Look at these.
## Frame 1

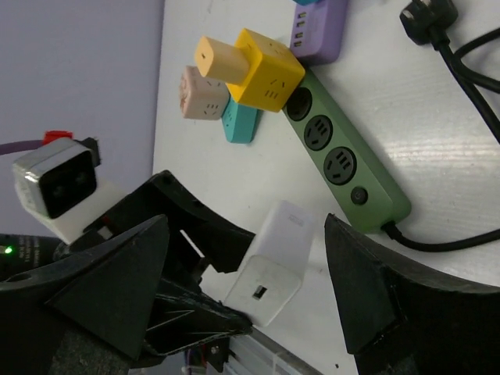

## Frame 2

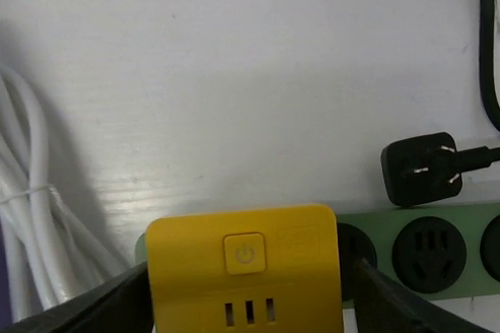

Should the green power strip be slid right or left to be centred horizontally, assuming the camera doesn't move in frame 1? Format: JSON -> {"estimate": "left"}
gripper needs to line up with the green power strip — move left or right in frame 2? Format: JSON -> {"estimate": "right"}
